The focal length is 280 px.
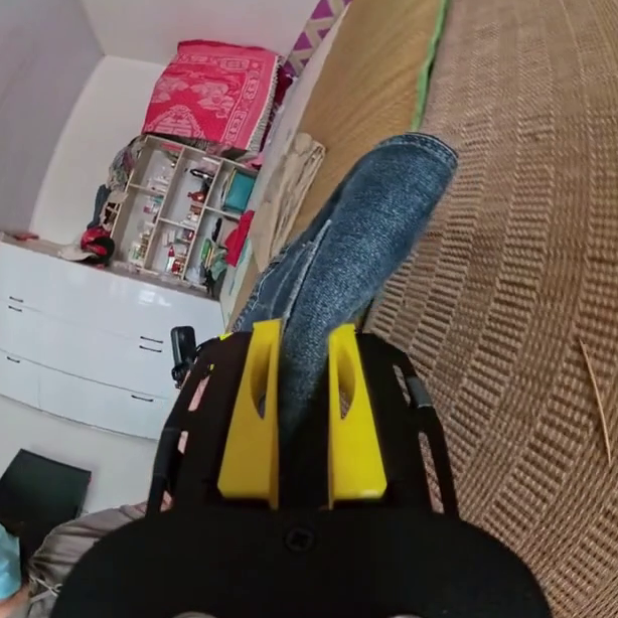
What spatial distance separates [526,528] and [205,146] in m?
3.35

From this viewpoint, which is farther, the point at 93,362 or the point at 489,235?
the point at 93,362

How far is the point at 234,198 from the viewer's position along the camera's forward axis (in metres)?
3.00

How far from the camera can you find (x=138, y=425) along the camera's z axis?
9.084 feet

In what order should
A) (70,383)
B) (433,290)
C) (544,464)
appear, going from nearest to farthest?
(544,464), (433,290), (70,383)

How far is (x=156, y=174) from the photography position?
283.2 centimetres

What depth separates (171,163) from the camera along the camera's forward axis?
284.2cm

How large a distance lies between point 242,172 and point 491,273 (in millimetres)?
3192

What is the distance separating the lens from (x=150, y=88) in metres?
2.57

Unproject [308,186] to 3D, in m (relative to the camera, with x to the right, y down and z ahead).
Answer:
(-0.002, -0.355, 0.787)

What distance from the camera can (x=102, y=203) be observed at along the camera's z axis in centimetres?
267.1

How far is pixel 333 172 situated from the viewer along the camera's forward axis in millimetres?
646

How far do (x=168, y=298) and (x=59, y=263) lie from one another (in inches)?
48.61

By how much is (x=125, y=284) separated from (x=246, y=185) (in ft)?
5.43

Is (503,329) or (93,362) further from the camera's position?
(93,362)

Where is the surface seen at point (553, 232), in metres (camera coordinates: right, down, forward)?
(0.223, -0.073, 0.198)

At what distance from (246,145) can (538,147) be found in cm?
282.1

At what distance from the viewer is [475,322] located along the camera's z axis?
0.866ft

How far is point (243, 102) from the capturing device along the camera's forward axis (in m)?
2.35

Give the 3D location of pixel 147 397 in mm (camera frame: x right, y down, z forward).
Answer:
(-1779, 950, 2744)

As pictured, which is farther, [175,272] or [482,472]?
[175,272]

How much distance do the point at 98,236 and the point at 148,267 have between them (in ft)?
2.31

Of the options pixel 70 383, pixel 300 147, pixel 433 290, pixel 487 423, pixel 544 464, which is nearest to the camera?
pixel 544 464
